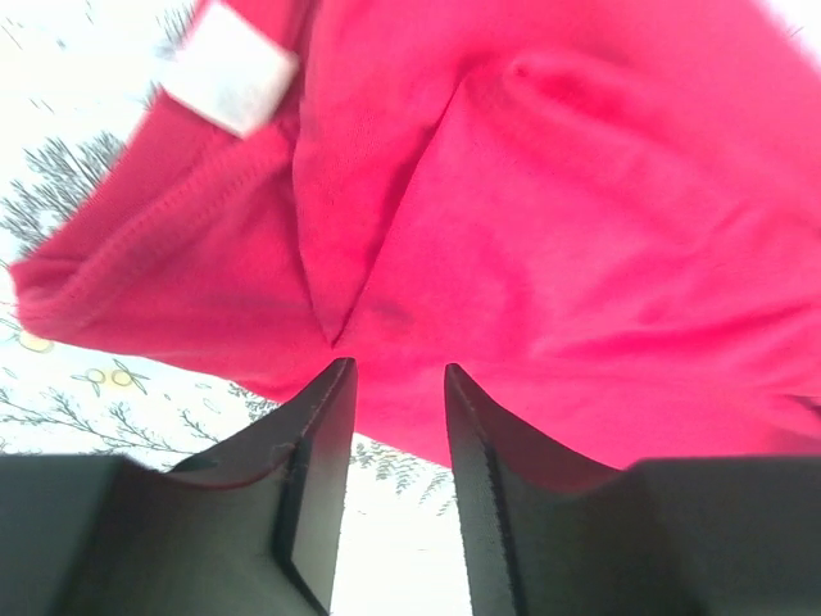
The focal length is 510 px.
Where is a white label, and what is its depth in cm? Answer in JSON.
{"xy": [232, 76], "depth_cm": 12.7}
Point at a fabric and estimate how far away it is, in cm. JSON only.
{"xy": [557, 198], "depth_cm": 15.3}
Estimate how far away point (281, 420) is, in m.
0.096
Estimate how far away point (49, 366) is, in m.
0.177
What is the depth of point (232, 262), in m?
0.154
